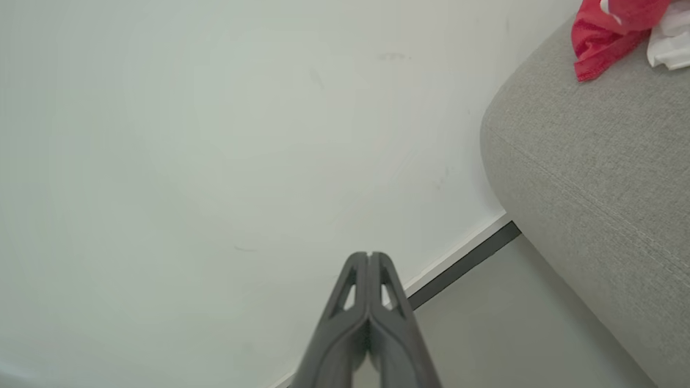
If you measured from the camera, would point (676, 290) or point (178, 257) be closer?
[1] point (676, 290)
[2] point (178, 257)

[1] point (676, 290)

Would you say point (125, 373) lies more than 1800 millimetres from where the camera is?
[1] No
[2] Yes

[1] No

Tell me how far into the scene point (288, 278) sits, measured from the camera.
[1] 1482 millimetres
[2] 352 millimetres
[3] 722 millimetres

[3] 722 millimetres

